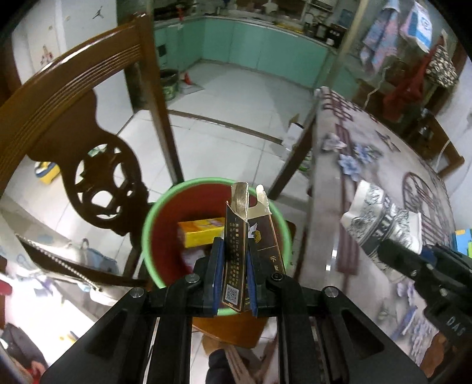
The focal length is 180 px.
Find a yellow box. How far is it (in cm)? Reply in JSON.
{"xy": [201, 233], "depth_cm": 36.2}
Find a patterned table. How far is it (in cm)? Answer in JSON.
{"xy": [369, 165], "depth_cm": 32.0}
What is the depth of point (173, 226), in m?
0.36
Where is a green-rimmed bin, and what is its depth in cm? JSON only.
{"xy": [165, 201], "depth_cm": 29.7}
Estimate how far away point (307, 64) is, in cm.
173.0
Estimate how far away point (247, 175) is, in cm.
116.4
